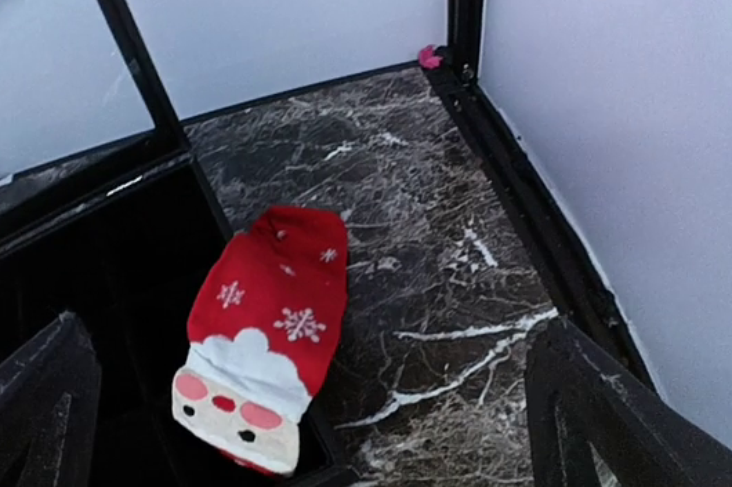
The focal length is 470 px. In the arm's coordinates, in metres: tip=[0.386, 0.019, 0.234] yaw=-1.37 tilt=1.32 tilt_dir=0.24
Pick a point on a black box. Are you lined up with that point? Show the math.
Black box: pixel (115, 244)
Where the gripper would land if lowered straight down: (365, 475)
Error right in the image ≈ -0.175 m
Error up in the image ≈ 0.153 m
Image right, in the arm's axes = (cos(yaw), sin(yaw)) = (cos(-1.37), sin(-1.37)) = (0.199, -0.980)
Image up, in the arm's axes = (-sin(yaw), cos(yaw)) = (0.980, 0.199)
Move = error right × image right + error up × image up = -0.175 × (0.199, -0.980) + 0.153 × (0.980, 0.199) = (0.115, 0.202) m
Target = tip + move = (0.386, 0.019) + (0.115, 0.202) = (0.501, 0.221) m
Length of the move = √(0.115² + 0.202²) = 0.232 m
Lined up (within 0.02 m)? 0.232 ≥ 0.02, so no
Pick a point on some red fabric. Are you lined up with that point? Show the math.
Red fabric: pixel (286, 265)
Where the gripper would land if lowered straight down: (365, 475)
Error right in the image ≈ -0.040 m
Error up in the image ≈ 0.120 m
Image right, in the arm's axes = (cos(yaw), sin(yaw)) = (cos(-1.37), sin(-1.37)) = (0.199, -0.980)
Image up, in the arm's axes = (-sin(yaw), cos(yaw)) = (0.980, 0.199)
Move = error right × image right + error up × image up = -0.040 × (0.199, -0.980) + 0.120 × (0.980, 0.199) = (0.110, 0.063) m
Target = tip + move = (0.386, 0.019) + (0.110, 0.063) = (0.496, 0.082) m
Length of the move = √(0.110² + 0.063²) = 0.127 m
Lined up (within 0.02 m)? 0.127 ≥ 0.02, so no
